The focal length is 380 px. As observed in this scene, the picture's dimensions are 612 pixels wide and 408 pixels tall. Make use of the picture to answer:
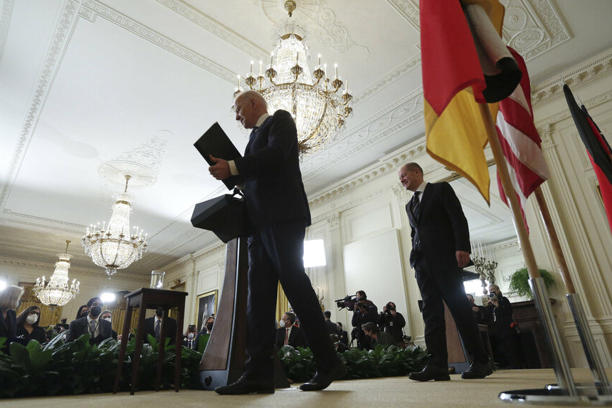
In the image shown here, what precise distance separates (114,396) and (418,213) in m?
1.86

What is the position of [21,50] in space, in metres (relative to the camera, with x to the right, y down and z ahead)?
(-3.26, -1.76, 4.31)

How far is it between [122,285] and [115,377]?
11.8m

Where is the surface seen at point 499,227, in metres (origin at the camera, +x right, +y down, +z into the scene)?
(2.92, 0.35, 5.69)

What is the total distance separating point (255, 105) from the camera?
1.87m

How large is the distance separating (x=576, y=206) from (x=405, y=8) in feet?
9.81

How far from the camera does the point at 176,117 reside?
218 inches

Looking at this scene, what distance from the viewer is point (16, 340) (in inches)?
115

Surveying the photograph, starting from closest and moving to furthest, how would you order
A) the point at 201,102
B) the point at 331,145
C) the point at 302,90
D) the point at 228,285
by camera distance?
the point at 228,285 < the point at 302,90 < the point at 201,102 < the point at 331,145

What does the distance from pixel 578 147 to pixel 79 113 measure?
658cm

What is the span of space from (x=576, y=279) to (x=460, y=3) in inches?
164

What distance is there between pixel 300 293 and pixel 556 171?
4468 mm

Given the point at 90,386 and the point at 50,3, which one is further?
the point at 50,3

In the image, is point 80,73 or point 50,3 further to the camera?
point 80,73

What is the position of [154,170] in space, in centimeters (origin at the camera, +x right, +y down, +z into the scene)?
(-278, -61, 688)

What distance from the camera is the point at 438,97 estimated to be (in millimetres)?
1095

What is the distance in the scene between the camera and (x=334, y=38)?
4370mm

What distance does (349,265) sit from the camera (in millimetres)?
6805

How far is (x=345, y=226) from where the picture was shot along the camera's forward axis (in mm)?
7242

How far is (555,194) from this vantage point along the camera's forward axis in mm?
4510

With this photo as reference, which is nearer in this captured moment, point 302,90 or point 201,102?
point 302,90

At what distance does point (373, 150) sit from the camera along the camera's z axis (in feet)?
21.4

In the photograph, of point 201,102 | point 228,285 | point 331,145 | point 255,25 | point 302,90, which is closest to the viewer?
point 228,285
